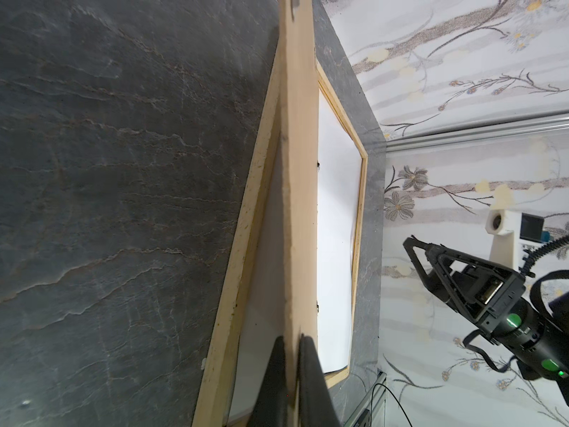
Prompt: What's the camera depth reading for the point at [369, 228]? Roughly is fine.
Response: 25 inches

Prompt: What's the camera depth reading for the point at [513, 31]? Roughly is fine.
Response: 18 inches

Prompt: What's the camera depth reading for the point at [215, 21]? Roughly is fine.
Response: 9 inches

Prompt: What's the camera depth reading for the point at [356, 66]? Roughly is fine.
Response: 22 inches

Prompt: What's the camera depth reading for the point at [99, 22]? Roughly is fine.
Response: 6 inches

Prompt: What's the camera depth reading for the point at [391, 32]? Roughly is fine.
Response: 19 inches

